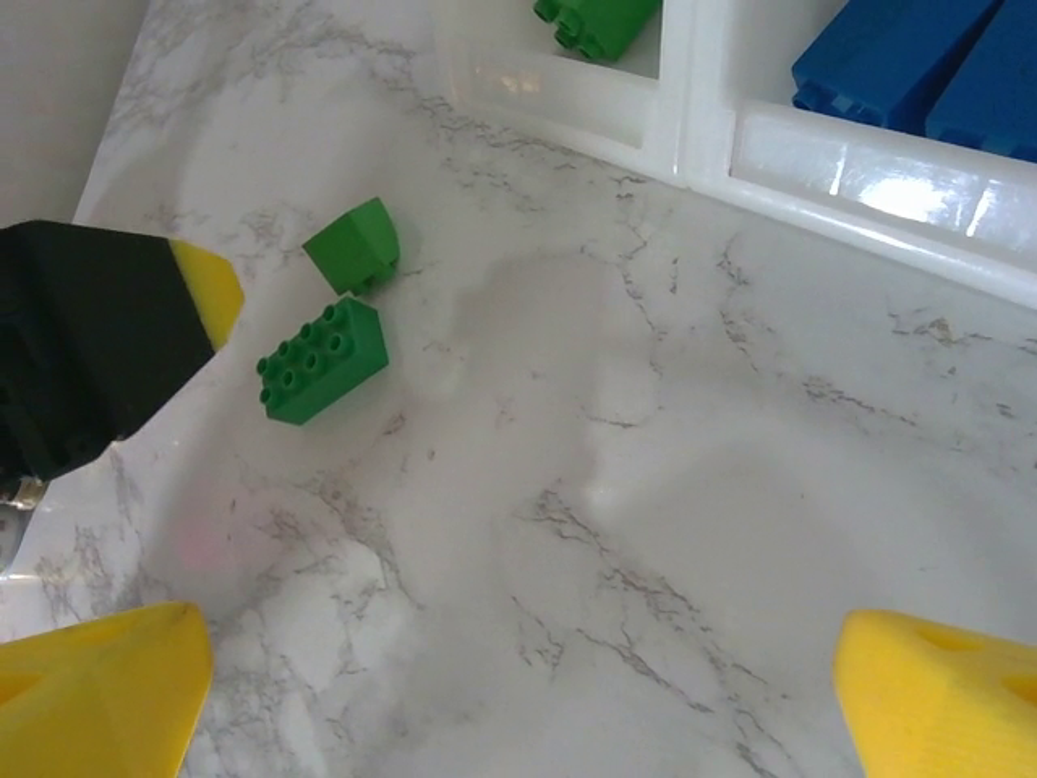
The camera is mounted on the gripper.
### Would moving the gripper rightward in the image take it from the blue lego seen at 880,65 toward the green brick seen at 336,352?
no

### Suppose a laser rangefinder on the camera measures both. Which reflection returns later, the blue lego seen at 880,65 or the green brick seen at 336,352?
the green brick

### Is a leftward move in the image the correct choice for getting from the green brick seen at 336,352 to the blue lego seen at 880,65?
no

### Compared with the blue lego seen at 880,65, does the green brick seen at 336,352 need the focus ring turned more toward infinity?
yes

